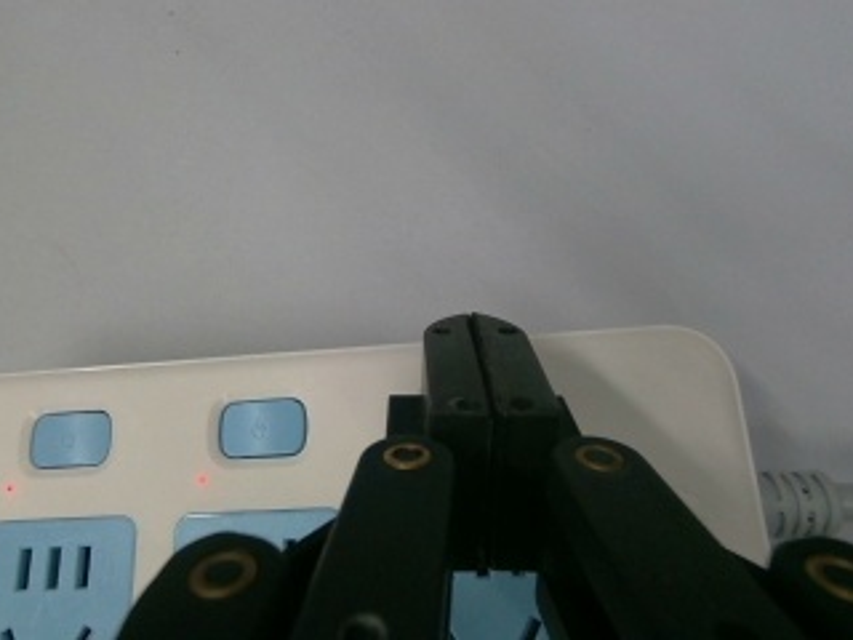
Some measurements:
Bucketing x into two bins where bin 0 is the right half, which does the switch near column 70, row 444 fall in, column 0 or column 1?
a: column 1
b: column 0
Answer: a
Should the operator aim the camera further left or right to frame the switch in the middle?
a: right
b: left
Answer: b
Which half of the frame is the worse place to drop a tool that must not touch the power strip, left or right?
a: right
b: left
Answer: b
